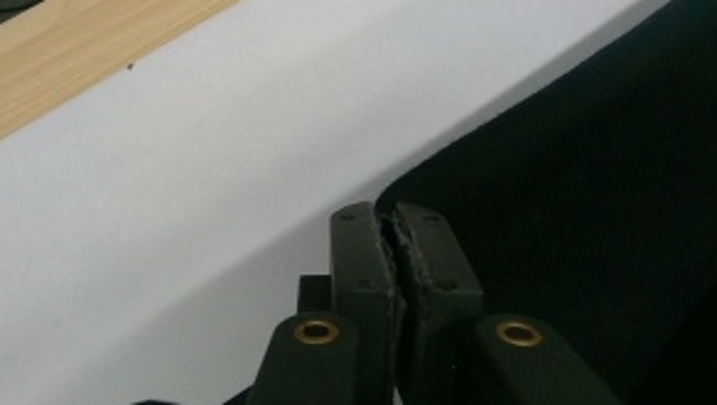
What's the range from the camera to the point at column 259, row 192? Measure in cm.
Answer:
Around 21.3 centimetres.
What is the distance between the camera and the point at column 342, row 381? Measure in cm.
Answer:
Somewhere near 6.3 centimetres.
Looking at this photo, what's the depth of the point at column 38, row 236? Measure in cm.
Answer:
Estimated at 20.9 centimetres.
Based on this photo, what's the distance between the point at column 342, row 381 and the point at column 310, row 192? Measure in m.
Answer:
Around 0.152 metres.
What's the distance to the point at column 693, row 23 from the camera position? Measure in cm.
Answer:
22.4 centimetres or so.
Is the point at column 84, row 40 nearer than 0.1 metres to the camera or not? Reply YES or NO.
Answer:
NO
